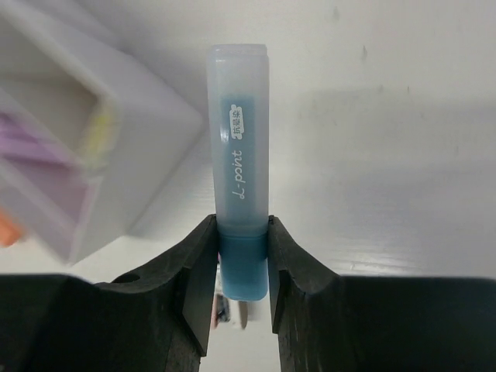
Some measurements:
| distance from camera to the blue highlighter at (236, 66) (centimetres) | 10.6 |
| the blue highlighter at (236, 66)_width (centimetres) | 2.3 |
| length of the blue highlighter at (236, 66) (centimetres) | 11.0 |
